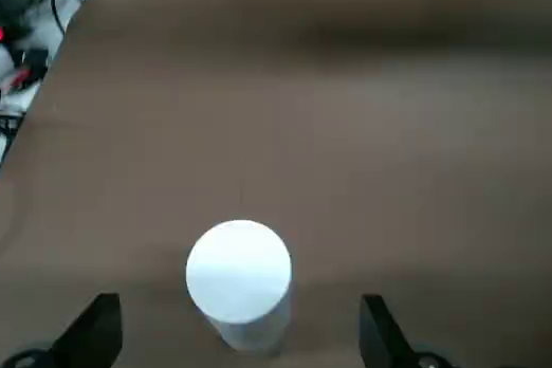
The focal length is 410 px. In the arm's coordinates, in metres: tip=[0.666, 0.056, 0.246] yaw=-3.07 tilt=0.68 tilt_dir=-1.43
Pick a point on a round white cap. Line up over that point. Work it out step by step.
Round white cap: at (238, 267)
Where the gripper would land: (262, 342)
Error right in the image ≈ -0.012 m
Error up in the image ≈ 0.034 m
Image right, in the arm's axes = (cos(yaw), sin(yaw)) = (cos(-3.07), sin(-3.07)) = (-0.997, -0.072)
Image up, in the arm's axes = (-sin(yaw), cos(yaw)) = (0.072, -0.997)
Move = error right × image right + error up × image up = -0.012 × (-0.997, -0.072) + 0.034 × (0.072, -0.997) = (0.014, -0.033) m
New position = tip + move = (0.666, 0.056) + (0.014, -0.033) = (0.680, 0.023) m
Distance to move = √(0.014² + (-0.033)²) = 0.036 m
Lined up before the move (within 0.02 m)? 0.036 ≥ 0.02, so no
